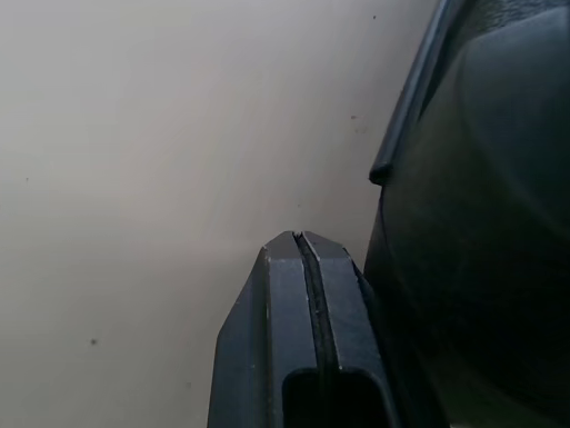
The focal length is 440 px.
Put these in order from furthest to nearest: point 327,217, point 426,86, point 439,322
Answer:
point 327,217
point 426,86
point 439,322

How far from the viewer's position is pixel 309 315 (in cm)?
6.5

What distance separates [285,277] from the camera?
0.232ft

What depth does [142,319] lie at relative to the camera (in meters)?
0.089

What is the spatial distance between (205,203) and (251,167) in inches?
0.66

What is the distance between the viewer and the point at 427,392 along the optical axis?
6.1 cm

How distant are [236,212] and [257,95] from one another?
41mm

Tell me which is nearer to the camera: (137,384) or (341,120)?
(137,384)

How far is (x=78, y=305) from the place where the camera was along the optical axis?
0.295 ft

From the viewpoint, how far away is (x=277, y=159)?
0.387ft

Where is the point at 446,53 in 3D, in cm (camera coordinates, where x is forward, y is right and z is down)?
(8.3, 3.0, -3.0)

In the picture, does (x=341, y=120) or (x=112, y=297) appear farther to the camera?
(x=341, y=120)

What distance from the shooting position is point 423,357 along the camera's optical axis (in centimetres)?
6.9

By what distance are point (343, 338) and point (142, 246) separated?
0.055 meters

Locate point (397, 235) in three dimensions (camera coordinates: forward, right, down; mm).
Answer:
(68, 17, 3)

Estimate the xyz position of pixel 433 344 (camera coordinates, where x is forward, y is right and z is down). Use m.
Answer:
(0.067, 0.023, 0.020)

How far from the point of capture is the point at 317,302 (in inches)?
2.72

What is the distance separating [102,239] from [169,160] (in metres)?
0.027

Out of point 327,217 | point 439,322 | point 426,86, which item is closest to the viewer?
point 439,322

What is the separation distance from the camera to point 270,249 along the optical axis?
3.25 inches

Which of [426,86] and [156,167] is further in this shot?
[156,167]

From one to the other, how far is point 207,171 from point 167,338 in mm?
45
